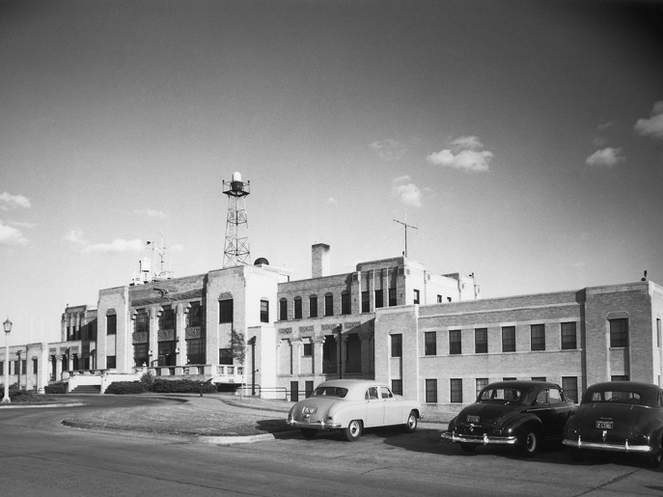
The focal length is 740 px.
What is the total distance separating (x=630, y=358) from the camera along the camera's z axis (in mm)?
38969

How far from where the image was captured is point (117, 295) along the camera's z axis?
71.6 metres

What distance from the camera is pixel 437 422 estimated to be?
27388mm

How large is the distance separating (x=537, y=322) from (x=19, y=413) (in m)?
27.9

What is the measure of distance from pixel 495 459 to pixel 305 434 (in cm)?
651

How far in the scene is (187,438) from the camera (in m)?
21.2

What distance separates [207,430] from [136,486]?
8597 mm

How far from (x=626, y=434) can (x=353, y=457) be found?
618cm

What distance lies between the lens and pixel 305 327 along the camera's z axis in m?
57.1

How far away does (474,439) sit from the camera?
1781 centimetres

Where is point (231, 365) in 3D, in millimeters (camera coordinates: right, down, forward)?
(-8050, 9370, 58930)

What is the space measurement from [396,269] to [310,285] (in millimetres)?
8367

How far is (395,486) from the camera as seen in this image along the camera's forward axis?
13.7 metres

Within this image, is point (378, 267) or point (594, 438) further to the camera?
point (378, 267)

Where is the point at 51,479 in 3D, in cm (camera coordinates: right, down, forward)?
(-532, 439, 1381)

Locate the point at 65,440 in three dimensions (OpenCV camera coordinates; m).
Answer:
(-7.50, 5.41, 20.49)

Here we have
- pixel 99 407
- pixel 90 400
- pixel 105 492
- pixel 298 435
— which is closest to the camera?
pixel 105 492

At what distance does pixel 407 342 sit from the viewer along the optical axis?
4810cm

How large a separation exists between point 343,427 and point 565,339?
24363 mm

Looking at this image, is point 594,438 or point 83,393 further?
point 83,393

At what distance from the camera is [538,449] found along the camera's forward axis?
18.4 m

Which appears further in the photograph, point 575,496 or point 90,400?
point 90,400

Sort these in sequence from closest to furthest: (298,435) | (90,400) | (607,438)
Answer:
(607,438) → (298,435) → (90,400)
